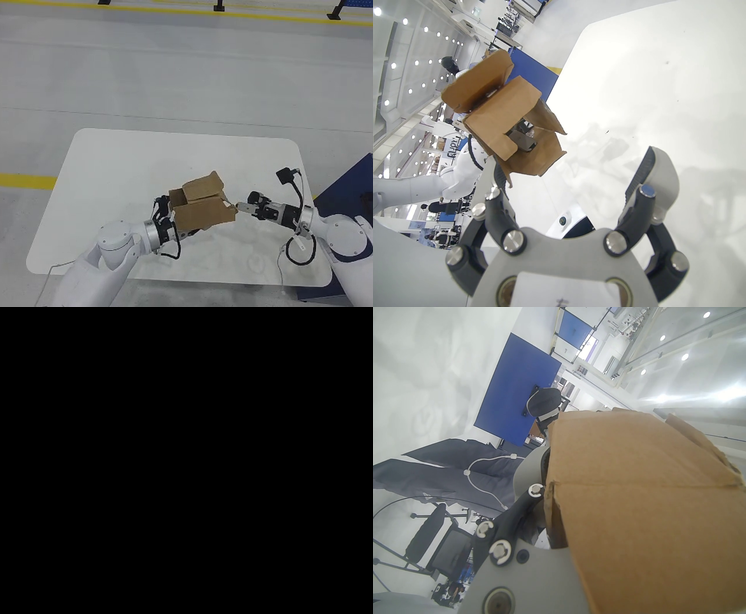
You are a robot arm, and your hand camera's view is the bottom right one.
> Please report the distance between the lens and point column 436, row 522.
1187 mm
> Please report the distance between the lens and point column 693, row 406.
3987 mm
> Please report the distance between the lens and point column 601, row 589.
49 mm
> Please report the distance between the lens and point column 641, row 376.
5323 mm
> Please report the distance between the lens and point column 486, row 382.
439 mm
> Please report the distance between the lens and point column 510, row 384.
557 mm
